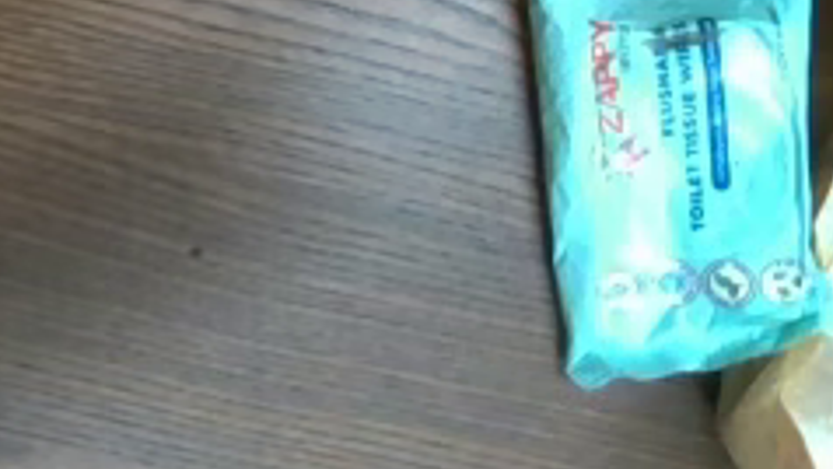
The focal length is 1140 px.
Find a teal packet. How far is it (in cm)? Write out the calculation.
Position in the image: (666, 26)
Edges: (548, 161), (806, 137)
Span in pixels = √((806 - 548)² + (161 - 137)²) = 259 px
Actual span ≈ 6.9 cm
Depth = focal length · actual span / span in pixels = 1140 · 6.9 / 259 = 30.4 cm
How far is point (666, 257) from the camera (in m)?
0.315
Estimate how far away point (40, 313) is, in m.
0.320
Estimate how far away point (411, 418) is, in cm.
33.5
